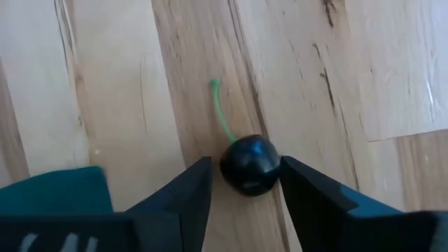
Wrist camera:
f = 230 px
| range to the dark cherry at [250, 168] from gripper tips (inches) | 0.7 |
